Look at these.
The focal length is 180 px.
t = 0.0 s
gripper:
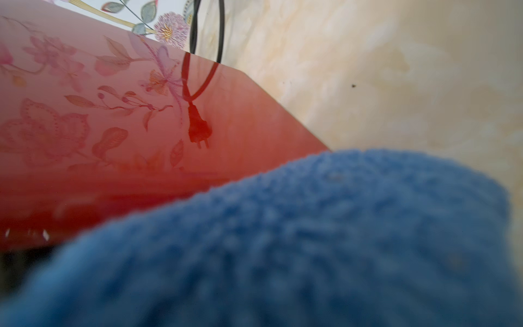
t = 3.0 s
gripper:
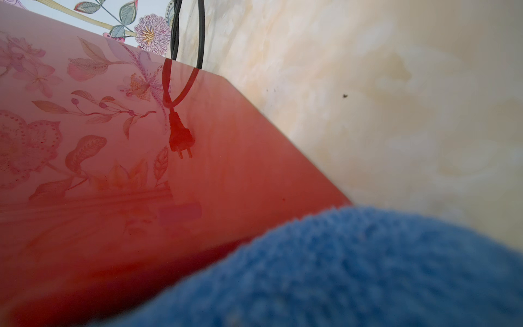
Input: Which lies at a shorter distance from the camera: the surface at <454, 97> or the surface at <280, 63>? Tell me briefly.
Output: Should be the surface at <454, 97>.
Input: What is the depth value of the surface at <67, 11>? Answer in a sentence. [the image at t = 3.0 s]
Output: It's 366 millimetres away.
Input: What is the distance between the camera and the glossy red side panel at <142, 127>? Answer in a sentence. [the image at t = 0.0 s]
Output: The glossy red side panel at <142, 127> sits about 81 millimetres away.
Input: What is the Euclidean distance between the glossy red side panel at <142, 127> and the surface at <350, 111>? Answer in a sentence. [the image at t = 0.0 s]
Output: That's roughly 111 millimetres.
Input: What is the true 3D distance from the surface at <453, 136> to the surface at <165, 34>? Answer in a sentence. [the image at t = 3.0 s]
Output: That's roughly 555 millimetres.
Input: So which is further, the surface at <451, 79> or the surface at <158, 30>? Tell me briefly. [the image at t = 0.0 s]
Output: the surface at <158, 30>
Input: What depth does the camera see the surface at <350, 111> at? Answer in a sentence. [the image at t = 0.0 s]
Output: It's about 108 millimetres away.
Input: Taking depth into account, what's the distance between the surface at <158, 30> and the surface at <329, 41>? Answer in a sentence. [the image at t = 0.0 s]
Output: My estimate is 492 millimetres.
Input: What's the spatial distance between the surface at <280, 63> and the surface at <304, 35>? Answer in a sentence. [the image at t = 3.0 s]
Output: It comes to 23 millimetres.
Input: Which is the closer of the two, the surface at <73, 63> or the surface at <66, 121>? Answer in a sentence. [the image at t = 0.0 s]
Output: The closer one is the surface at <66, 121>.
